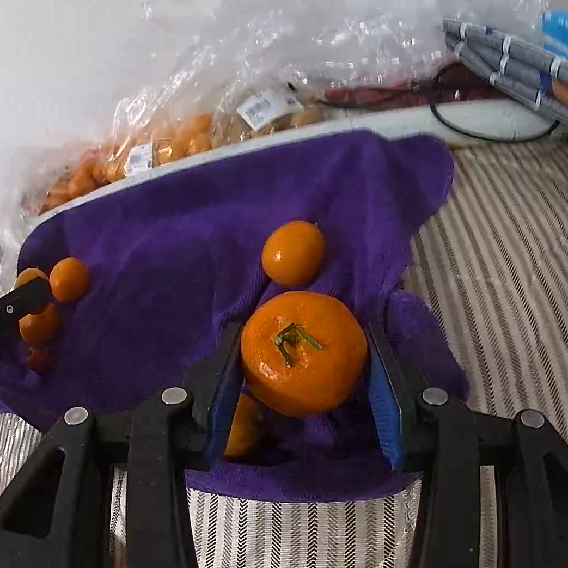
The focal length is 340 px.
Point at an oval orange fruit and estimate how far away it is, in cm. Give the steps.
Pixel: (302, 342)
Edges: (241, 354), (366, 354)
Size in pixels = 366 - 241 = 125 px
True size ≈ 3.9 cm
Distance = focal length × true size / size in pixels = 340 × 3.9 / 125 = 10.6 cm
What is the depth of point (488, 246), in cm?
17.0
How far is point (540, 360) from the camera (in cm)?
11.9
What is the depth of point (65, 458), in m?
0.048
